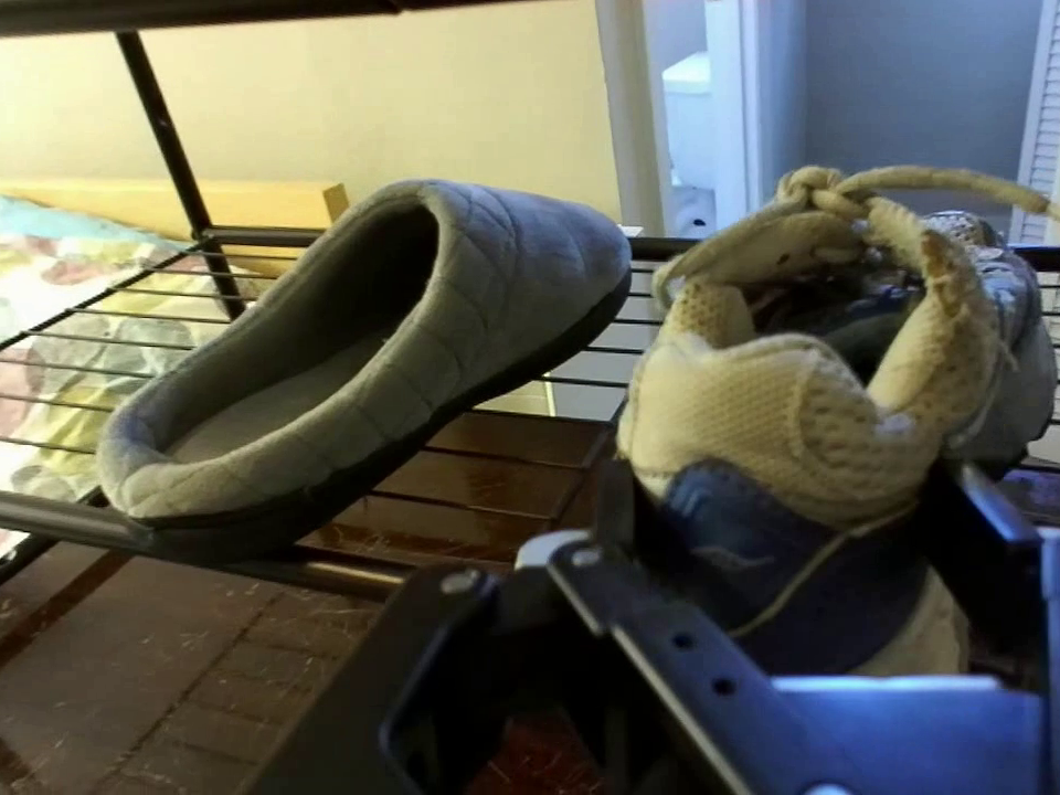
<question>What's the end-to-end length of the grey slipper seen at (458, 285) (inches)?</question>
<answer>8.6</answer>
